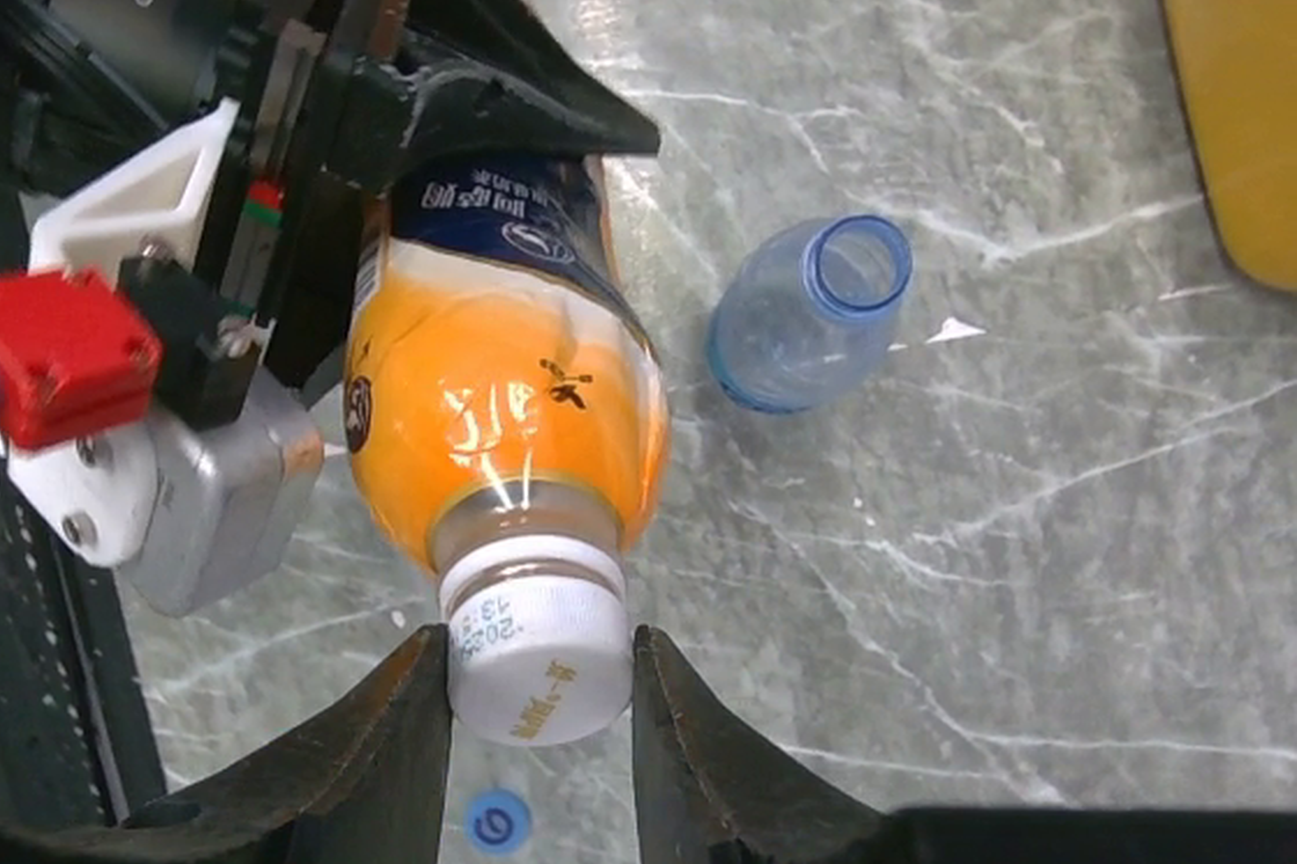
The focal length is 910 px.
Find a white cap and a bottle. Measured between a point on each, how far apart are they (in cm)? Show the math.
White cap: at (543, 645), depth ≈ 13.6 cm
Bottle: at (506, 413), depth ≈ 15.2 cm
Difference in the image plane ≈ 3.7 cm
Depth difference = 15.2 − 13.6 = 1.6 cm
Straight-line distance = √(difference in the image plane² + depth difference²) = √(3.7² + 1.6²) = 4.0 cm
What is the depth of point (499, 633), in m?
0.137
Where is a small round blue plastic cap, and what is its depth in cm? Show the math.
Location: (496, 821)
Edges: (466, 822), (531, 822)
Size in pixels = 531 − 466 = 65 px
True size ≈ 3.2 cm
Distance = focal length × true size ÷ size in pixels = 910 × 3.2 ÷ 65 = 44.8 cm
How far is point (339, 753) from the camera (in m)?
0.092
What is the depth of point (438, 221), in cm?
18.0
